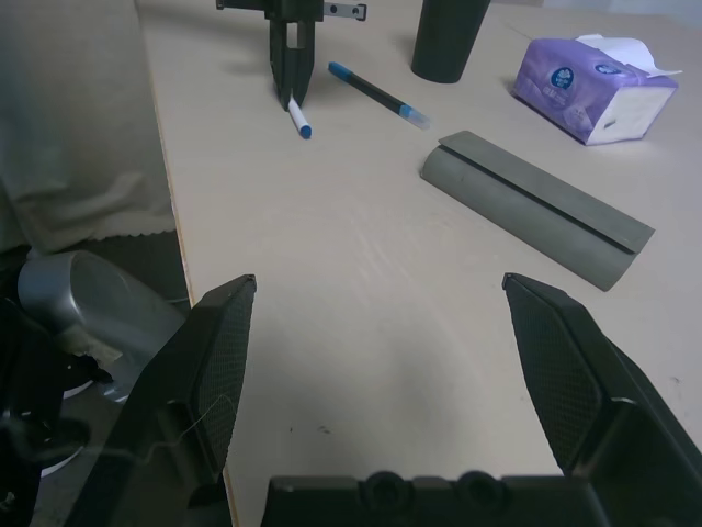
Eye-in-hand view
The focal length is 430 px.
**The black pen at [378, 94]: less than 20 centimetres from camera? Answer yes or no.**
No

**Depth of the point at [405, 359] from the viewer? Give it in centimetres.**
22.5 centimetres

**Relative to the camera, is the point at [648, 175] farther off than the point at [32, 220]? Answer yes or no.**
No

